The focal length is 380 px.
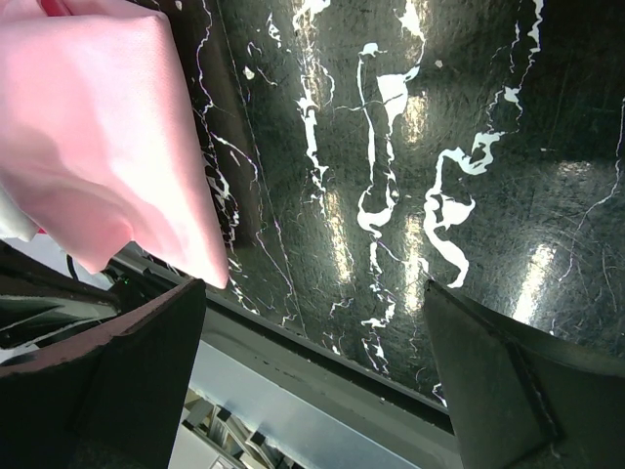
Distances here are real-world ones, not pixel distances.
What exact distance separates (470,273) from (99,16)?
0.772 ft

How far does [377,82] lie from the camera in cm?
16.0

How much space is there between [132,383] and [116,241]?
0.274 meters

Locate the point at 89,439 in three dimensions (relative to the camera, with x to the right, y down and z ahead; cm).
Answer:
(-4.4, 3.9, 7.4)

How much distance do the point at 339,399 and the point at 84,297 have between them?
277 mm

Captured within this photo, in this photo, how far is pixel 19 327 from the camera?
0.276 meters

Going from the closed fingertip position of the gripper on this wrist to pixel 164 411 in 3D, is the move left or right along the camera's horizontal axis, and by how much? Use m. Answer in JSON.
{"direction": "left", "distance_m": 0.042}

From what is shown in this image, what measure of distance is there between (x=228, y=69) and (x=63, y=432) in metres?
0.184

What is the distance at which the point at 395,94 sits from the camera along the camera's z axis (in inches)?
6.28

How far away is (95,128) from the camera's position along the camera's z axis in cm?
24.2

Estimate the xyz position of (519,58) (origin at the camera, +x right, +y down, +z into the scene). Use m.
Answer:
(0.068, -0.060, 0.127)

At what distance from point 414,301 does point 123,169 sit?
216 mm

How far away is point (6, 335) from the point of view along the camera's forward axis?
0.274 meters

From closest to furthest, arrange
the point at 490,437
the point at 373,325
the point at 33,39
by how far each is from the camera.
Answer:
1. the point at 490,437
2. the point at 33,39
3. the point at 373,325

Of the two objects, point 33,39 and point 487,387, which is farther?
point 33,39

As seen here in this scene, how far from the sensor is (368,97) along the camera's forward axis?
167 mm

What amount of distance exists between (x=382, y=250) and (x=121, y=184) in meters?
0.194

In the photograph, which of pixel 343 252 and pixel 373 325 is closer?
pixel 343 252

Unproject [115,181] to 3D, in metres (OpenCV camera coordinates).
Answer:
(-0.147, -0.042, 0.277)

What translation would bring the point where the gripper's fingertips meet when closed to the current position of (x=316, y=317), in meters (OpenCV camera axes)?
(0.002, 0.048, 0.183)

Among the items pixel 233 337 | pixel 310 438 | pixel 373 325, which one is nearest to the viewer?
pixel 373 325

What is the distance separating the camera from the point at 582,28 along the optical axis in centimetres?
11.3

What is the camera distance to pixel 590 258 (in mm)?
158

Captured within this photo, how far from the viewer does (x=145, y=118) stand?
0.734 ft

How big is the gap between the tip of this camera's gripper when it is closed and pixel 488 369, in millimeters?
73

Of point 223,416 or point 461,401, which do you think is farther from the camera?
point 223,416

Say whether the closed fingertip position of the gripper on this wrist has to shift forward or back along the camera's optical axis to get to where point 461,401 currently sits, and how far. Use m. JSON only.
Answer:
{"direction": "back", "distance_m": 0.038}
